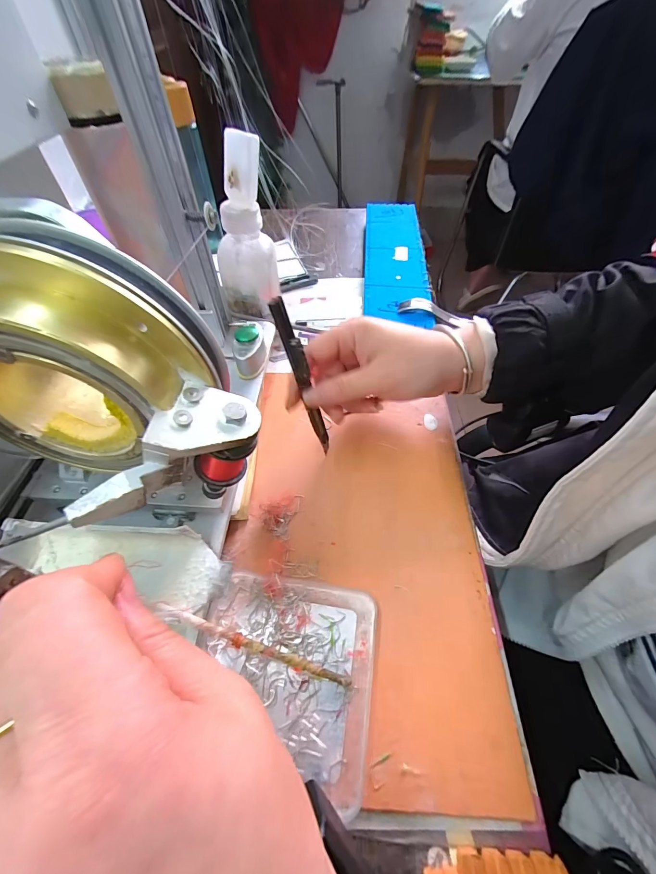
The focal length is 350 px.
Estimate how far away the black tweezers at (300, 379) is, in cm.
26.1
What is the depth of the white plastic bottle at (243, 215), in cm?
37.0
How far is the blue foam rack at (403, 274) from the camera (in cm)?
48.9
